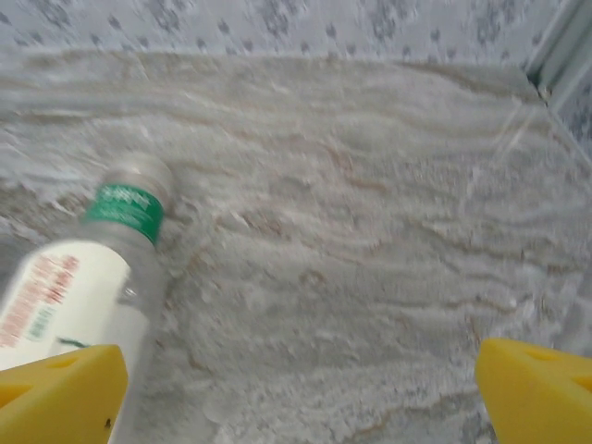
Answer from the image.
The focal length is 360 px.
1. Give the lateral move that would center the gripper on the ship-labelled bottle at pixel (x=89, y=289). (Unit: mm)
86 mm left
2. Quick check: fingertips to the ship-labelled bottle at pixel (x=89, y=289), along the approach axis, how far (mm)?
53 mm
